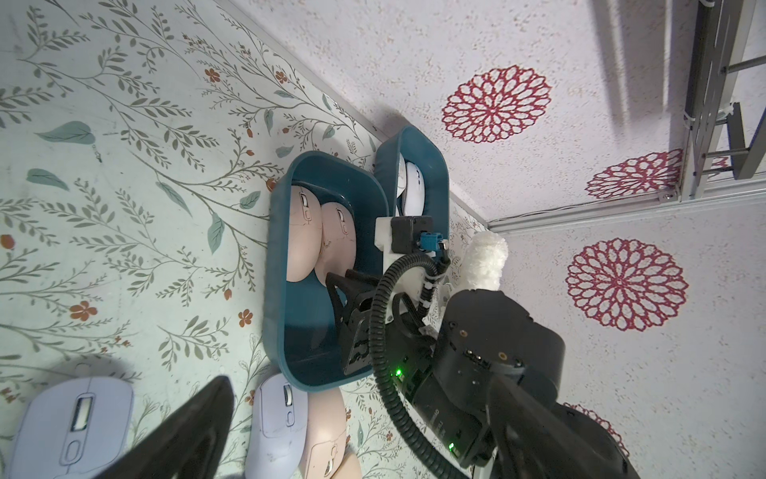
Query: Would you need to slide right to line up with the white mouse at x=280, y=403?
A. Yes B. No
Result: B
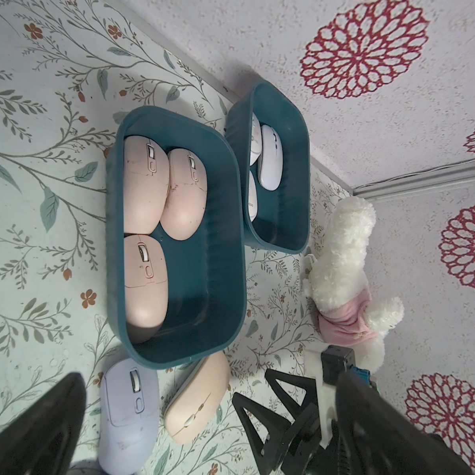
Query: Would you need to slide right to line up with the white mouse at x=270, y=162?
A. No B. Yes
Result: B
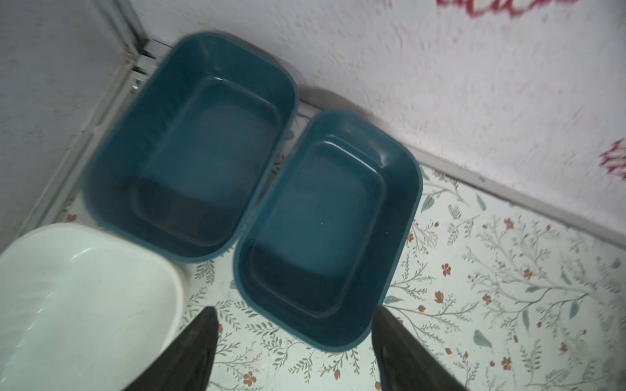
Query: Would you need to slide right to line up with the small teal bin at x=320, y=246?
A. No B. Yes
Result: B
